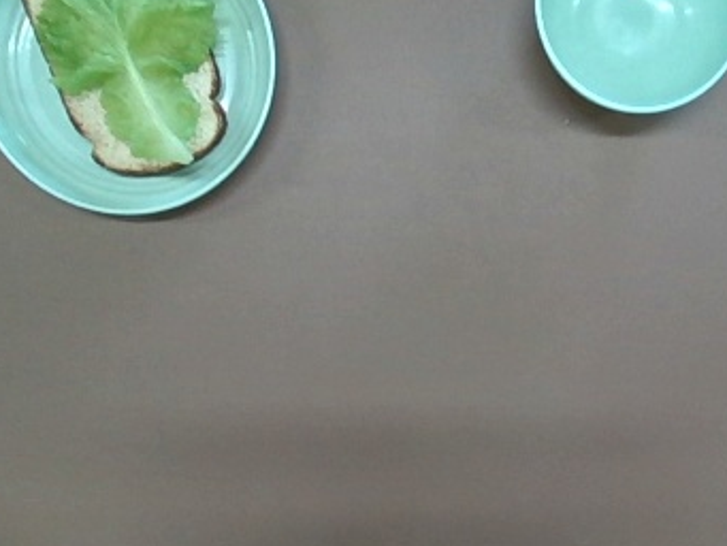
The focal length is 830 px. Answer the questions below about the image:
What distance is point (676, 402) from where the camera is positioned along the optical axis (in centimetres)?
56.9

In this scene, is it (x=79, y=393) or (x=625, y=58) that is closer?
(x=625, y=58)

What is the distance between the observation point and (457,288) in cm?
58.1

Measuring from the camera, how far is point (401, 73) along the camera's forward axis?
582 mm

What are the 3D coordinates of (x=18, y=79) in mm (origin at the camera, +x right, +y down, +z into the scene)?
(-227, -126, 592)

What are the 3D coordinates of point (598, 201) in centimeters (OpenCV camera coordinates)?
(16.4, -5.0, 57.2)

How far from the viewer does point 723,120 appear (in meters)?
0.563

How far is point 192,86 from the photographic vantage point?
577mm

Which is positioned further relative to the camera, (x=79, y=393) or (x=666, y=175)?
(x=79, y=393)

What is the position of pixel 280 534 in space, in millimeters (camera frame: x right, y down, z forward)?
(-60, 191, 596)

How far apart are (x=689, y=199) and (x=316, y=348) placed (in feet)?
0.928

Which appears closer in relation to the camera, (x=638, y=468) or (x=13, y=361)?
(x=638, y=468)

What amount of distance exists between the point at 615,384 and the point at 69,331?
0.389 m

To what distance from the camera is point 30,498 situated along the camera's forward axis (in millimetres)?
612

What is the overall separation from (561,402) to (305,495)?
19.7cm

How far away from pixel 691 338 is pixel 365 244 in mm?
241

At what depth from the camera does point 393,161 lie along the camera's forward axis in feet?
1.915

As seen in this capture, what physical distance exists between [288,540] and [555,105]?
363 millimetres

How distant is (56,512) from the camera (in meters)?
0.610

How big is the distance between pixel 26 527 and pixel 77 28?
0.349m

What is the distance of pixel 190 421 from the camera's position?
23.62 inches
